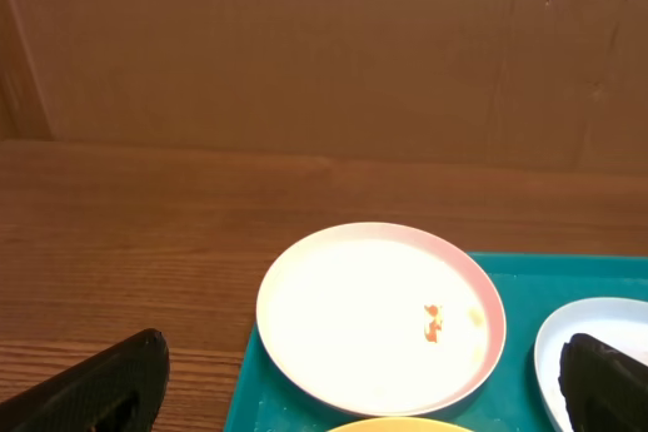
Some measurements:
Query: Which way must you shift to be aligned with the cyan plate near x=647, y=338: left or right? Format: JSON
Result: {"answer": "right"}
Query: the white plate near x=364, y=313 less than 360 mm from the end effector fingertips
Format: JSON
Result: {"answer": true}
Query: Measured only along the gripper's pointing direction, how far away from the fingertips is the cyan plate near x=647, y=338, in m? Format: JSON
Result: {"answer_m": 0.173}
